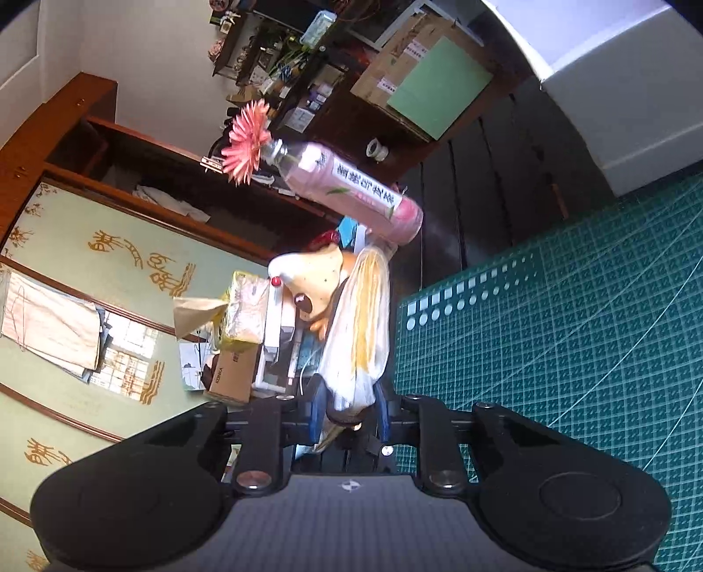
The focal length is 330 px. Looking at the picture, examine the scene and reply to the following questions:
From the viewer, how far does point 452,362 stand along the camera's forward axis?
0.290 meters

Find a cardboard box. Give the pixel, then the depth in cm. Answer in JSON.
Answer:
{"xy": [409, 57], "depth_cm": 116.9}

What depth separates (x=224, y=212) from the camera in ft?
9.158

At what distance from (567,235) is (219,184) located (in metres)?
2.653

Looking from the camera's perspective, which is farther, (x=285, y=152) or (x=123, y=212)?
(x=123, y=212)

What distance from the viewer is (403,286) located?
40.4 centimetres

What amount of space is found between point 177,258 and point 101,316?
656 millimetres

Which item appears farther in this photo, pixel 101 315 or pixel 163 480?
pixel 101 315

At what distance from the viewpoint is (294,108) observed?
1736mm

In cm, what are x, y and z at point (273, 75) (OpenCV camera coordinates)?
(-48.1, -140.8, 158.4)

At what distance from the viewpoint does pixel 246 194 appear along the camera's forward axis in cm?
244.3

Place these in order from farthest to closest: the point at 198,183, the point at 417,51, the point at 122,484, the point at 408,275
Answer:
the point at 198,183 → the point at 417,51 → the point at 408,275 → the point at 122,484

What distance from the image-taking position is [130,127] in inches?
84.91

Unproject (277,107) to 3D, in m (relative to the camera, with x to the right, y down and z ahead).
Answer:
(-0.466, -1.244, 1.733)

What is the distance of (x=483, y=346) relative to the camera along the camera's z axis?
0.265m

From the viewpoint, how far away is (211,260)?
6.390 ft

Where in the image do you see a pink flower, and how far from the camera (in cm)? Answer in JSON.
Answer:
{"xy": [246, 145], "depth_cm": 32.9}

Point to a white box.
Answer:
(615, 88)

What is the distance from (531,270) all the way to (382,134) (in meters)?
1.870

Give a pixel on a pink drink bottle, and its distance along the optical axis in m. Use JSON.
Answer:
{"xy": [352, 189], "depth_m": 0.362}

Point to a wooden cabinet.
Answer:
(66, 132)

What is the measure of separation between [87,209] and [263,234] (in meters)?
1.639
